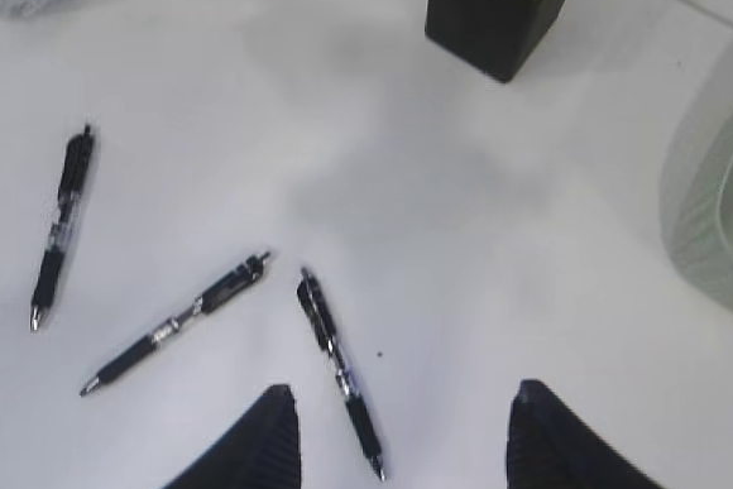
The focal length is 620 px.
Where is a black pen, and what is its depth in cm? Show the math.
Pixel: (80, 148)
Edges: (34, 332), (85, 127)
Size in the image = √((85 - 34)² + (332 - 127)²) = 211 px
Real size ≈ 14.3 cm
Distance from the camera = focal length × real size / size in the image = 620 × 14.3 / 211 = 42.0 cm
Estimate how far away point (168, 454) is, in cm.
39.0
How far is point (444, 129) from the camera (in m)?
0.443
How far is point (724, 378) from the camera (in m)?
0.403
